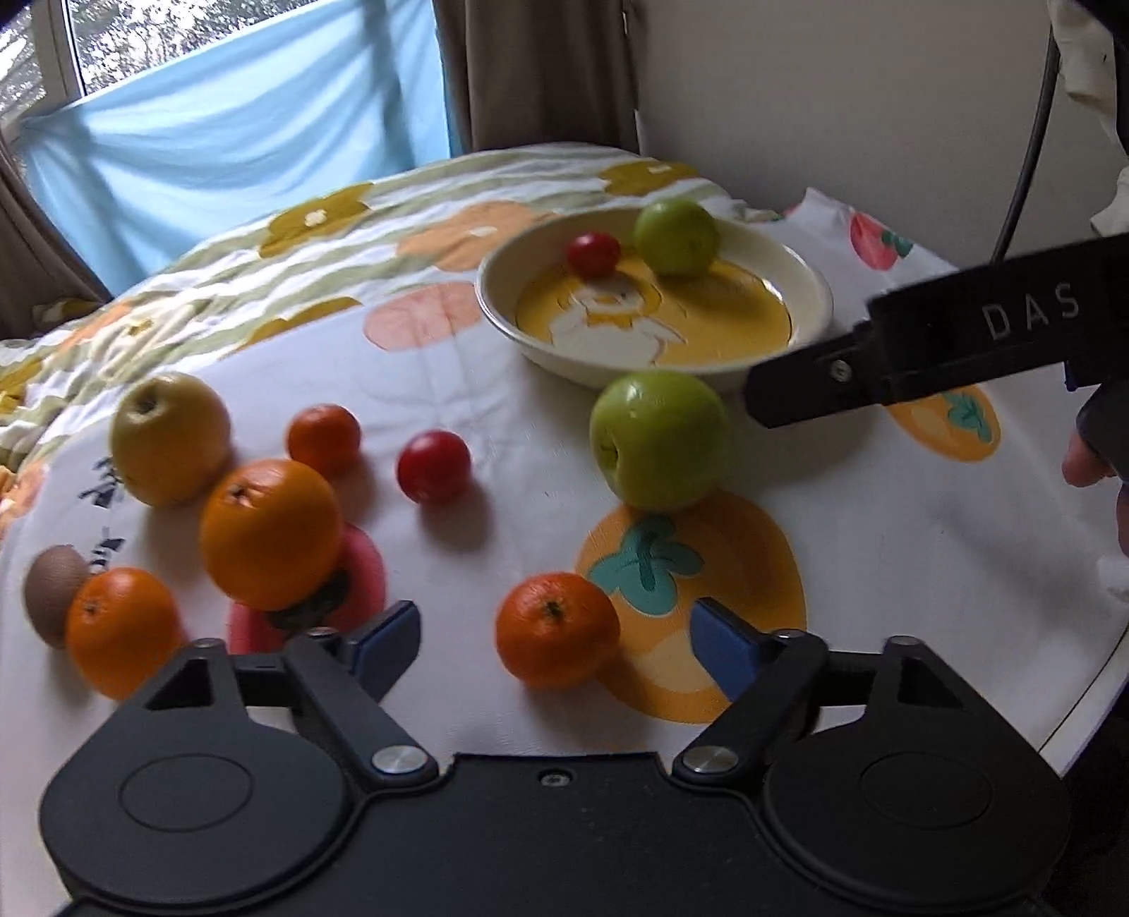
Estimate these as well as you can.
> Teleop here, how wide is the green apple at [660, 434] so I can set the jaws, in millimetres? Tell me briefly.
The real width of the green apple at [660, 434] is roughly 53 mm.
> I'd like to know the width of the small red tomato at [432, 469]. Use millimetres. Tell me briefly.
The small red tomato at [432, 469] is approximately 31 mm in width.
